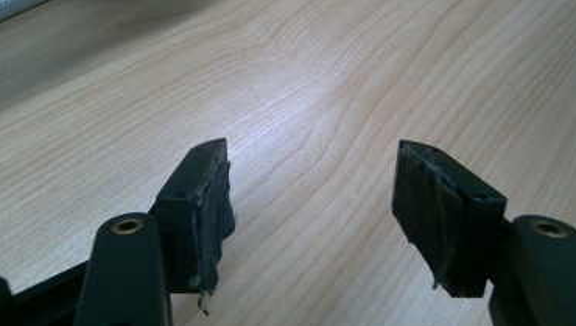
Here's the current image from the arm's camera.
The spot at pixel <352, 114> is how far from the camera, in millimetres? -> 167
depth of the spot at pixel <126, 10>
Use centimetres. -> 15.7
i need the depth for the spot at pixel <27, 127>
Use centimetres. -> 12.7
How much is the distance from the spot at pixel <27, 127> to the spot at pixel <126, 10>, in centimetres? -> 7.0
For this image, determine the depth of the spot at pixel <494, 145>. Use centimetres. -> 18.2
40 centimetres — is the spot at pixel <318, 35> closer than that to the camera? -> yes
